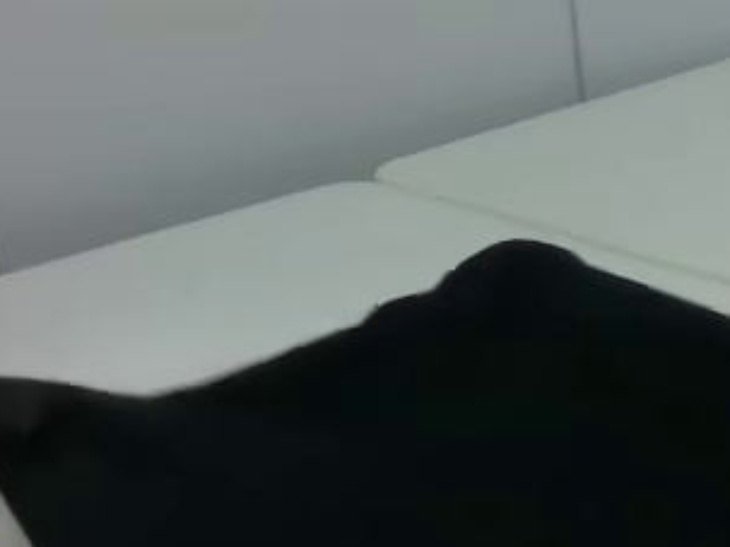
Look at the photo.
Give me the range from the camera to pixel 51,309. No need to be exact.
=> ~69 centimeters
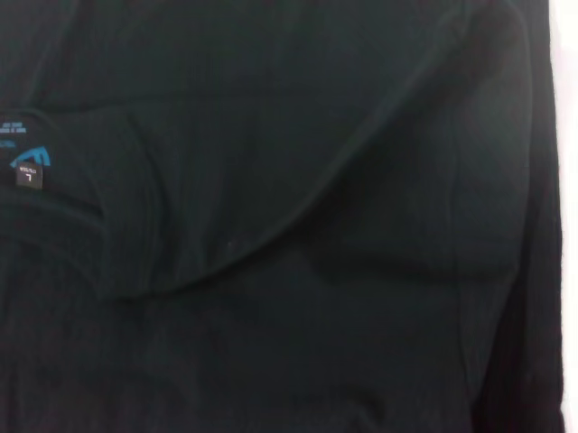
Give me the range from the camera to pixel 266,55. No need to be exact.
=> ~28 centimeters
